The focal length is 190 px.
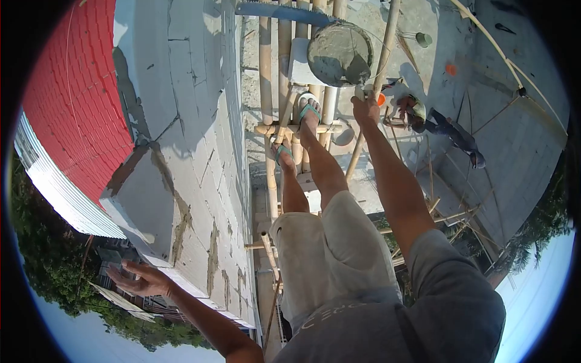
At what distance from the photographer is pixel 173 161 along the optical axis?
1.589 ft

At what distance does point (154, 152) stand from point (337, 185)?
0.567m

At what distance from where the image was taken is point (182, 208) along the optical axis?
0.528m

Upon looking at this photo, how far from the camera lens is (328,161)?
67.3 cm

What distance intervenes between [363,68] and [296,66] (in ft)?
0.847

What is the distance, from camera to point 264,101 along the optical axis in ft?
2.616

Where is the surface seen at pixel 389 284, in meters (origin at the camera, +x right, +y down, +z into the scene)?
(0.266, 0.283, 0.419)

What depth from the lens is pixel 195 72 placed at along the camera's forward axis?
594mm

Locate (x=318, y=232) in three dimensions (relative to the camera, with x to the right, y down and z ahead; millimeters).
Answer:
(77, 161, 609)

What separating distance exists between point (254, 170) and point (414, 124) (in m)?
2.564

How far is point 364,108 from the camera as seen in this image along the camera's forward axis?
45.6 centimetres

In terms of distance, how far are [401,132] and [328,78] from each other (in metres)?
2.882

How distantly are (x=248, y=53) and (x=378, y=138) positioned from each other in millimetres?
2071

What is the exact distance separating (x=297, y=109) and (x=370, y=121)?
47.1 cm

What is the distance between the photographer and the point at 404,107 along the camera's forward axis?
2180 millimetres

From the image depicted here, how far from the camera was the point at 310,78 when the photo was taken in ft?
2.175

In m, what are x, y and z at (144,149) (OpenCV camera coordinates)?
(-0.374, -0.086, 0.342)

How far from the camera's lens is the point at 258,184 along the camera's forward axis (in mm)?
2996
